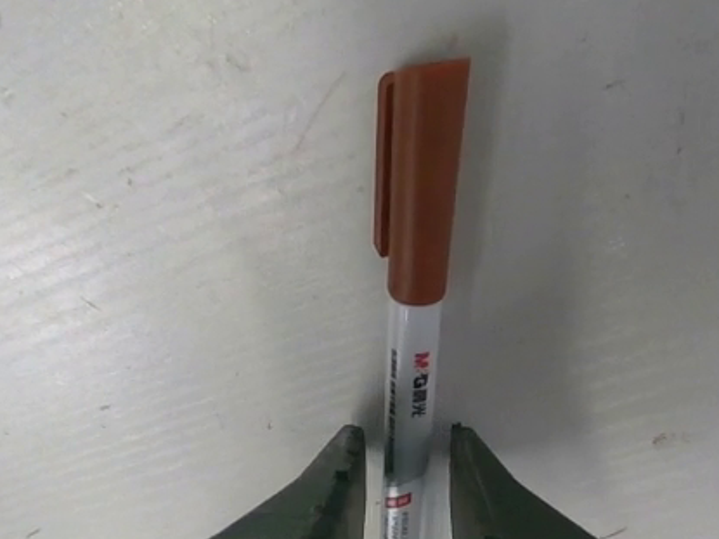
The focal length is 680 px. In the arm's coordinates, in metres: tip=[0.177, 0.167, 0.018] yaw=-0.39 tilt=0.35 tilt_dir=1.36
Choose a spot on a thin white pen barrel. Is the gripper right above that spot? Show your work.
Thin white pen barrel: pixel (414, 324)
Spot straight below the gripper: (408, 439)
Offset right in the picture ≈ 0.001 m
Offset up in the picture ≈ 0.032 m
Picture right, in the arm's axes = (cos(yaw), sin(yaw)) = (cos(-0.39), sin(-0.39)) = (0.925, -0.380)
Picture up, in the arm's axes = (-sin(yaw), cos(yaw)) = (0.380, 0.925)
Move = offset right × picture right + offset up × picture up = 0.001 × (0.925, -0.380) + 0.032 × (0.380, 0.925) = (0.013, 0.029) m
Target = tip + move = (0.177, 0.167) + (0.013, 0.029) = (0.190, 0.196) m
Length of the move = √(0.013² + 0.029²) = 0.032 m
Lined up (within 0.02 m)? 0.032 ≥ 0.02, so no
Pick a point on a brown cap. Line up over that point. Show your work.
Brown cap: pixel (421, 99)
Spot straight below the gripper: (408, 439)
Offset right in the picture ≈ 0.002 m
Offset up in the picture ≈ 0.073 m
Picture right, in the arm's axes = (cos(yaw), sin(yaw)) = (cos(-0.39), sin(-0.39)) = (0.925, -0.380)
Picture up, in the arm's axes = (-sin(yaw), cos(yaw)) = (0.380, 0.925)
Move = offset right × picture right + offset up × picture up = 0.002 × (0.925, -0.380) + 0.073 × (0.380, 0.925) = (0.030, 0.067) m
Target = tip + move = (0.177, 0.167) + (0.030, 0.067) = (0.207, 0.234) m
Length of the move = √(0.030² + 0.067²) = 0.073 m
Lined up before the move (within 0.02 m)? 0.073 ≥ 0.02, so no
